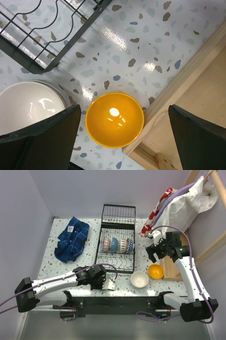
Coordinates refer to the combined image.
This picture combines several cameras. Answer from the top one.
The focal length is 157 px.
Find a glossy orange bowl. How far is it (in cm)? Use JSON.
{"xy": [114, 119], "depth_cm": 32.9}
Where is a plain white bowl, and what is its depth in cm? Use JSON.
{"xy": [27, 104], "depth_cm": 29.2}
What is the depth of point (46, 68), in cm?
27.4
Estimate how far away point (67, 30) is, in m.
0.309
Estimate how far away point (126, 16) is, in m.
0.316
